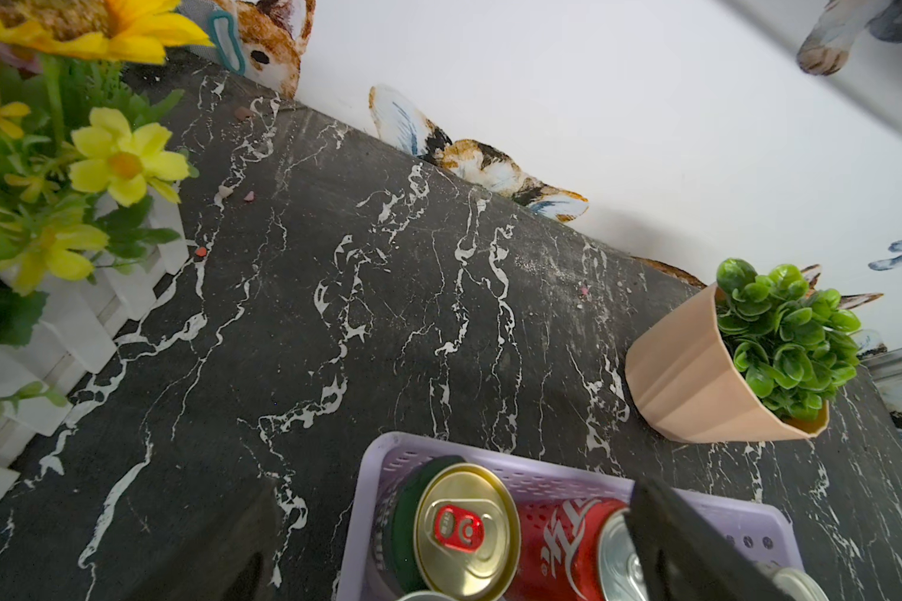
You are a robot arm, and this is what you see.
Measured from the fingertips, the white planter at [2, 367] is 20.7 cm away.
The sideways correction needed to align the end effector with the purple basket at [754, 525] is 23.9 cm to the right.
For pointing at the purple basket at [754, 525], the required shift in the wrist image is down.
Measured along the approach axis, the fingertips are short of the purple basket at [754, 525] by 13.8 cm.
